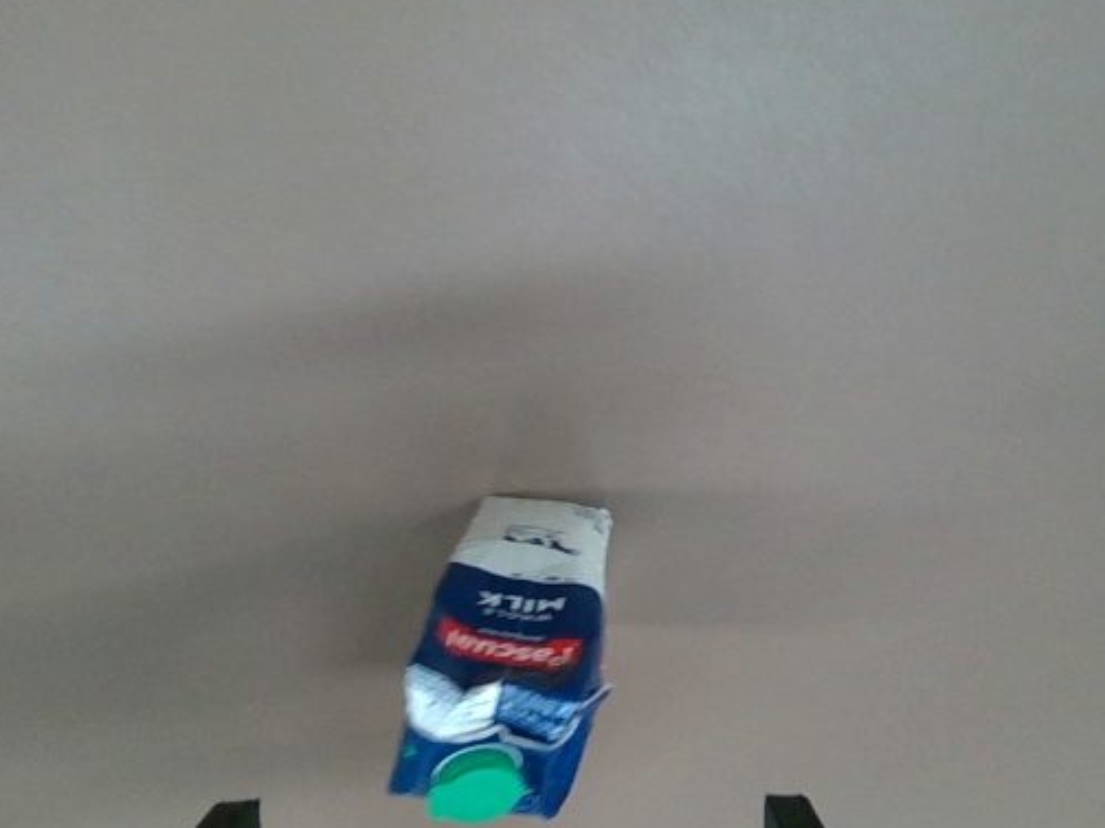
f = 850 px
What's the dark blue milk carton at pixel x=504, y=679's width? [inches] 2.7 in
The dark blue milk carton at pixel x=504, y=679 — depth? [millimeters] 304 mm
